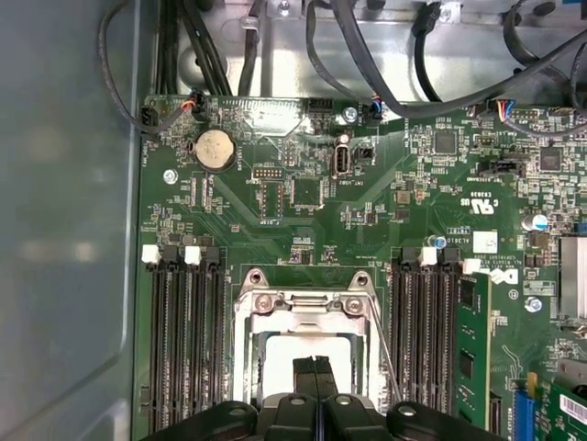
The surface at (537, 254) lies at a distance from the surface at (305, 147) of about 136 mm.
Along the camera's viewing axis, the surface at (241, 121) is 193 mm out.
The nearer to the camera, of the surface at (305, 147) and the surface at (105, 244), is the surface at (105, 244).
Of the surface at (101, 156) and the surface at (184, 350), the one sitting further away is the surface at (184, 350).
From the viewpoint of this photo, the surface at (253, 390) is 187 mm away.
